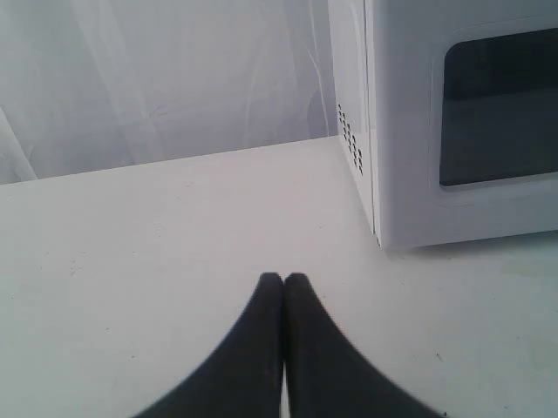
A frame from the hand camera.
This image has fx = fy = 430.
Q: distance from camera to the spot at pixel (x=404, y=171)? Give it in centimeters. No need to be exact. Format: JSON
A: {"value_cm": 32}
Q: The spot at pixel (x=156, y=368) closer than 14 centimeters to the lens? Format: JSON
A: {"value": false}
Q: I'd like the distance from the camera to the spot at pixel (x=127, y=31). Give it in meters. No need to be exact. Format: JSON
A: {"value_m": 0.57}
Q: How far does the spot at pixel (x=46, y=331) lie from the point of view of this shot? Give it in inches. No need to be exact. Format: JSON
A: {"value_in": 16}
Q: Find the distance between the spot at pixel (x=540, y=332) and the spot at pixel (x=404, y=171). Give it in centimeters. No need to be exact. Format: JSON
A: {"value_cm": 16}
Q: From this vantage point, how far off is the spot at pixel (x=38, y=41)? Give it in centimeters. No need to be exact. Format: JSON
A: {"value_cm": 58}
